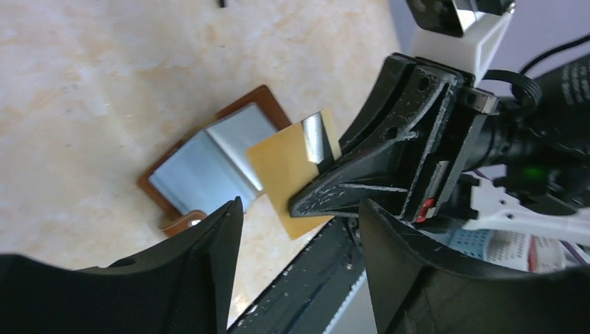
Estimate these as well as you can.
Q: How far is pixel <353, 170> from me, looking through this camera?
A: 18.9 cm
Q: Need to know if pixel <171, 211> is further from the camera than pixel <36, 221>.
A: yep
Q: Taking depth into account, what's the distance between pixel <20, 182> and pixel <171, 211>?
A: 10.4 cm
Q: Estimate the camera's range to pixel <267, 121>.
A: 28.8 cm
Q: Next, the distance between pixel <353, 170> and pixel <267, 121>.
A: 12.7 cm
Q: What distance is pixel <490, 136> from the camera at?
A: 20.3 cm
